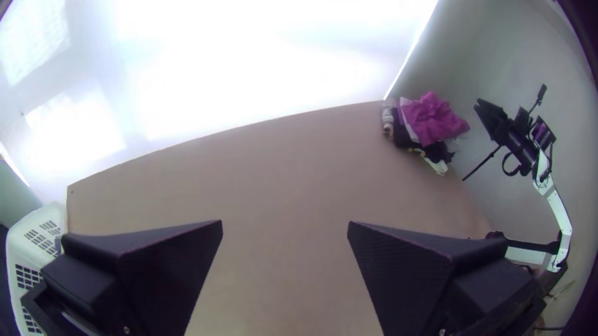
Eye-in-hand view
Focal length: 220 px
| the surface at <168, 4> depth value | 0.35 meters |
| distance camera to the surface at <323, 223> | 0.44 meters |
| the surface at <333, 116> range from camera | 0.65 meters |
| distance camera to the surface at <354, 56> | 0.80 meters |
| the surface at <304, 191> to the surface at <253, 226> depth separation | 0.07 meters |
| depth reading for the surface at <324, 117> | 0.64 meters |
